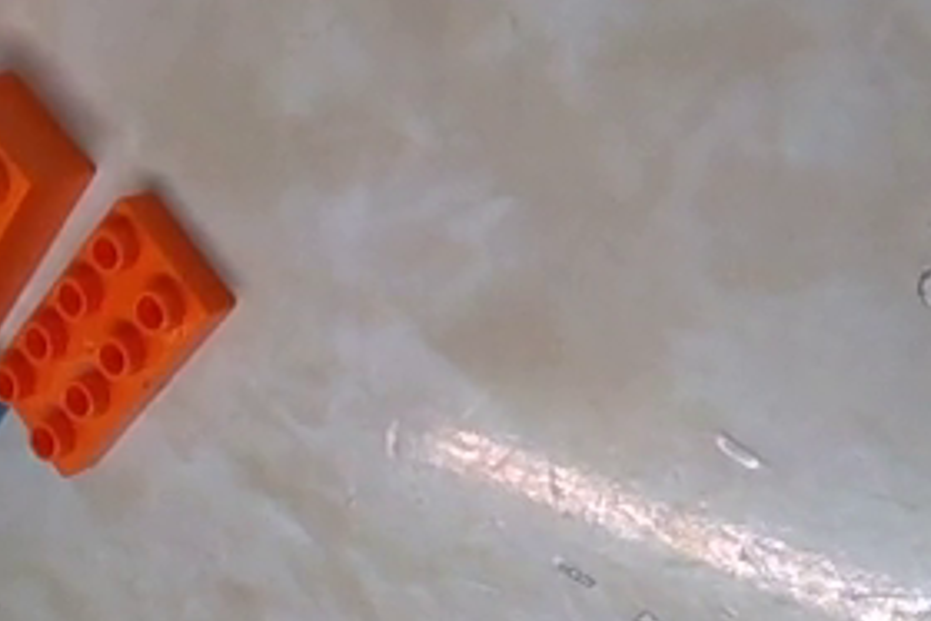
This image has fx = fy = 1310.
From the look of it, the orange lego seen at x=141, y=300 is 26.6 cm from the camera.
The estimated width of the orange lego seen at x=141, y=300 is 3.1 cm.
